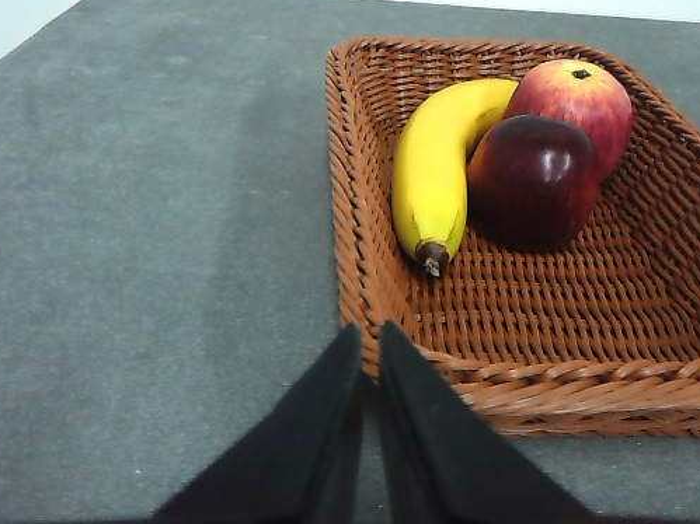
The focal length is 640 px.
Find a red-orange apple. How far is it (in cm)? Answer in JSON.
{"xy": [571, 90], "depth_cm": 34.6}
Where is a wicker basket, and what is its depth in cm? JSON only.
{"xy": [664, 324], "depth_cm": 29.2}
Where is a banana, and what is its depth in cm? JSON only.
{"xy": [449, 123], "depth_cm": 35.8}
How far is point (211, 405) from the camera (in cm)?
25.1
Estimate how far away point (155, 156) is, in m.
0.40
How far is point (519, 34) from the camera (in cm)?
65.4
